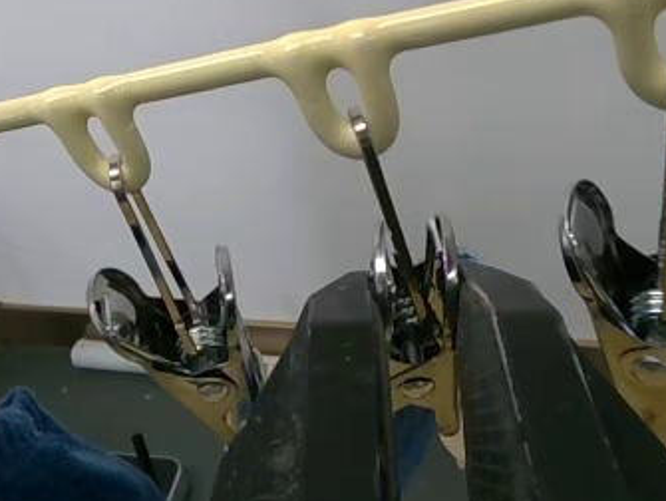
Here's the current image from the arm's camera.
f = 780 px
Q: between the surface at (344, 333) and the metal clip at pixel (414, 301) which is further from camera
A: The metal clip at pixel (414, 301).
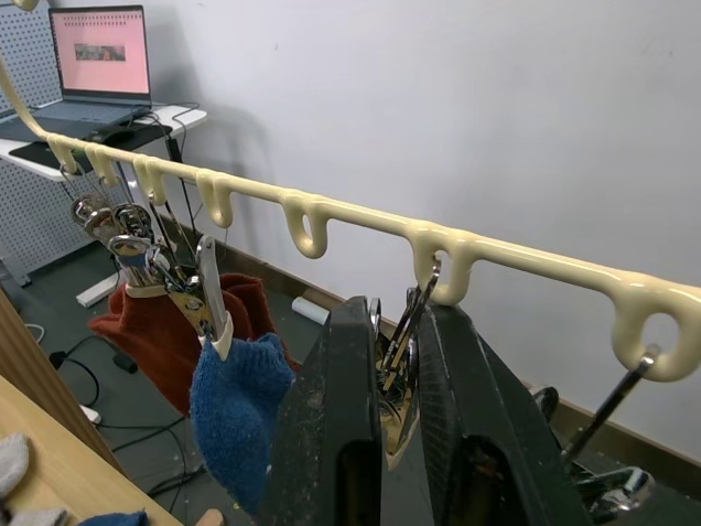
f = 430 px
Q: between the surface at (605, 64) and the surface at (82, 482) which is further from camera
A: The surface at (605, 64).
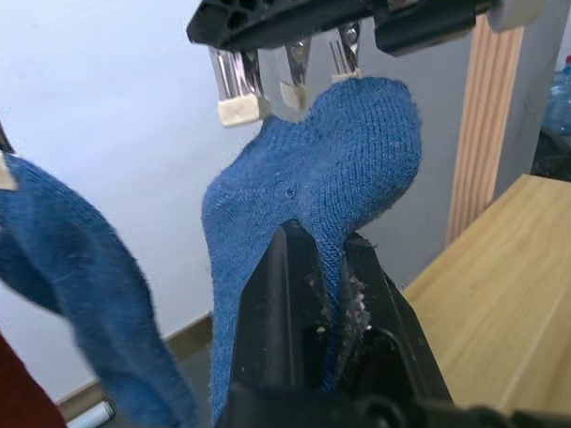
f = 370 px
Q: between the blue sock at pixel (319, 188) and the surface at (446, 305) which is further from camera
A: The surface at (446, 305).
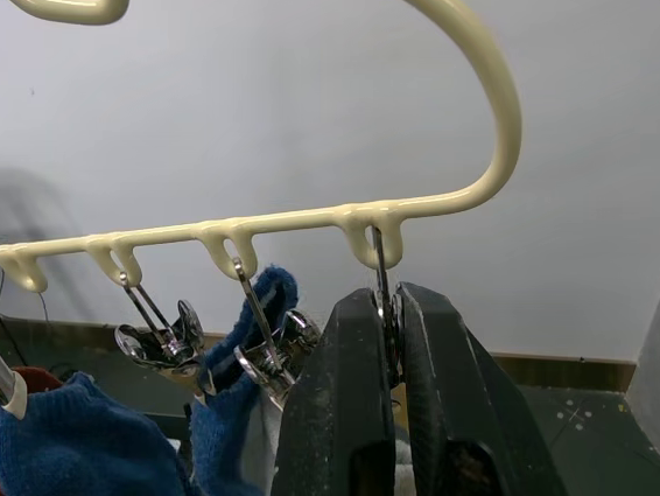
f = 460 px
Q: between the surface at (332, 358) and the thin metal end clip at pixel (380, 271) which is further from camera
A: The thin metal end clip at pixel (380, 271).
